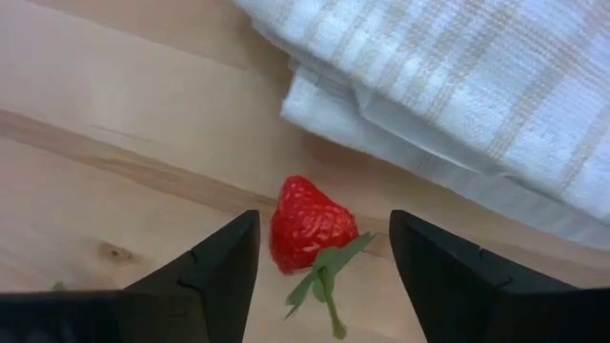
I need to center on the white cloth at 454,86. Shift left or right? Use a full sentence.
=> The white cloth at 454,86 is positioned to the gripper's right.
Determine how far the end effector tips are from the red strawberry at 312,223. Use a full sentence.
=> The distance separating the red strawberry at 312,223 from the fingertips is 1.0cm.
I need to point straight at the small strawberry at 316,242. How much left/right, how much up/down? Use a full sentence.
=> Lining the jaws up with the small strawberry at 316,242 requires a translation of 0.6cm to the left and 0.2cm down.
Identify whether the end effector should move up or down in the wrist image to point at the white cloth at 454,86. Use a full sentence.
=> To line up on the white cloth at 454,86, the camera view shows the gripper should go up.
